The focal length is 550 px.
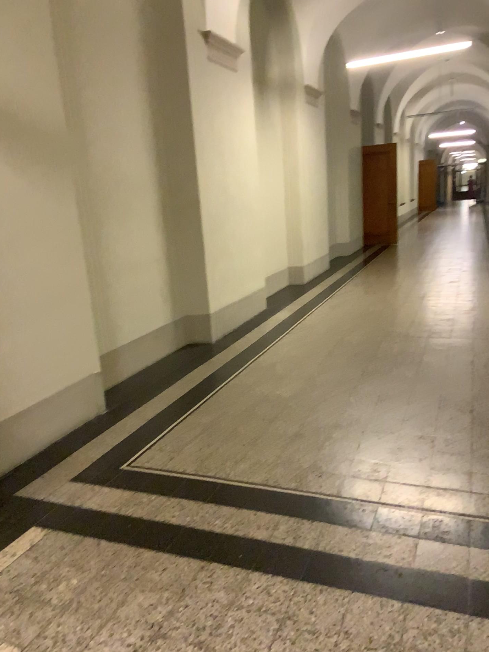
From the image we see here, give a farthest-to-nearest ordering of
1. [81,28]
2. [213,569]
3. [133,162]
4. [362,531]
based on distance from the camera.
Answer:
[133,162] > [81,28] > [362,531] > [213,569]

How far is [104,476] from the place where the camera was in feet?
9.95

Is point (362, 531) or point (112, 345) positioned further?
point (112, 345)

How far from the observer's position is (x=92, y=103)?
4.23 m

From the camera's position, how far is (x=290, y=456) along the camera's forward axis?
123 inches

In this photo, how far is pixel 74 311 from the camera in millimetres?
3726

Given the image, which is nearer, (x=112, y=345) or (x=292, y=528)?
(x=292, y=528)

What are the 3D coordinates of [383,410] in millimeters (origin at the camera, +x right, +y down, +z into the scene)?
(935, 566, 3695)

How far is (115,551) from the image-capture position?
94.0 inches

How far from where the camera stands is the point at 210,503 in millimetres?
2724

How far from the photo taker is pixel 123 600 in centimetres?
209

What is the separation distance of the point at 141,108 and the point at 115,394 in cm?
253

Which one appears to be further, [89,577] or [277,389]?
[277,389]

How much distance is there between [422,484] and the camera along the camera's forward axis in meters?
2.74

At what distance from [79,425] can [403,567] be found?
241 cm

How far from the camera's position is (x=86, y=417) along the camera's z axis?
3.88m

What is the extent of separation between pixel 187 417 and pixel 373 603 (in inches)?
79.6

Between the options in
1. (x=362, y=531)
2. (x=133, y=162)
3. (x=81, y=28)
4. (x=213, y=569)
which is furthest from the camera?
(x=133, y=162)

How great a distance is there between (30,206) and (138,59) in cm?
222

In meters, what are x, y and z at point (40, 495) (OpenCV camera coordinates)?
(-1.07, 0.89, 2.89)

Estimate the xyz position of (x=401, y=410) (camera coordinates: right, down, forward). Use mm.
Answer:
(1050, 563, 3674)

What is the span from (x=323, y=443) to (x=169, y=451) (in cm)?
92

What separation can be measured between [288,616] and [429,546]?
0.70 metres
